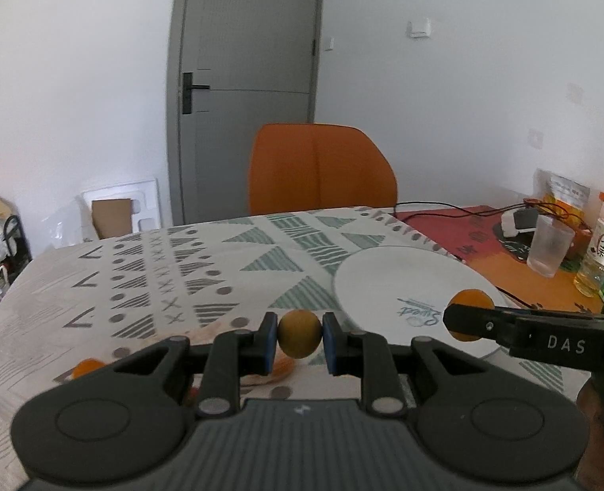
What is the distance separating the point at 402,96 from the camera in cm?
105.8

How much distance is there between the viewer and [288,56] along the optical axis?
1467 mm

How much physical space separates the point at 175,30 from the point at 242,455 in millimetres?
1717

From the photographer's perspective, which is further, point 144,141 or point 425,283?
point 144,141

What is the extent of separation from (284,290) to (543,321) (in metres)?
0.271

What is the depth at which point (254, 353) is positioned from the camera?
3.77 inches

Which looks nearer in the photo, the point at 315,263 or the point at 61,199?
the point at 315,263

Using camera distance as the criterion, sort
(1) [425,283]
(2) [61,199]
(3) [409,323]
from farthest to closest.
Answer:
(2) [61,199], (1) [425,283], (3) [409,323]

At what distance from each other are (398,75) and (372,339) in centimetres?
126.1

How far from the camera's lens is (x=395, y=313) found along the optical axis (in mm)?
306

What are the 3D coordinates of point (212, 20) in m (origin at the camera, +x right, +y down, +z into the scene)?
(-0.481, -1.212, 1.188)

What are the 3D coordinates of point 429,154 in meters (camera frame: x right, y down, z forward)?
(0.482, -0.347, 1.011)

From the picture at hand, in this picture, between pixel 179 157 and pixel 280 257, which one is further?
pixel 179 157

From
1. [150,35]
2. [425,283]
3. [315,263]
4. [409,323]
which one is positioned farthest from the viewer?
[150,35]

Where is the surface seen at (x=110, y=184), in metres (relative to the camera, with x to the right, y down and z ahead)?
(-1.047, -0.338, 1.342)

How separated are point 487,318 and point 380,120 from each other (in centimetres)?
126.5

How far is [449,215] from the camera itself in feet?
2.091

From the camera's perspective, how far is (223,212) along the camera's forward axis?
170.5 centimetres

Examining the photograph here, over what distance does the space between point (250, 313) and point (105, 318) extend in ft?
0.529

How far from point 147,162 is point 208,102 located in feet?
1.527

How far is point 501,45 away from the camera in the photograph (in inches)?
23.71

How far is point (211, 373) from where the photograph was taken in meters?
0.073

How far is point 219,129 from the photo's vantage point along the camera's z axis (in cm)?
149.8
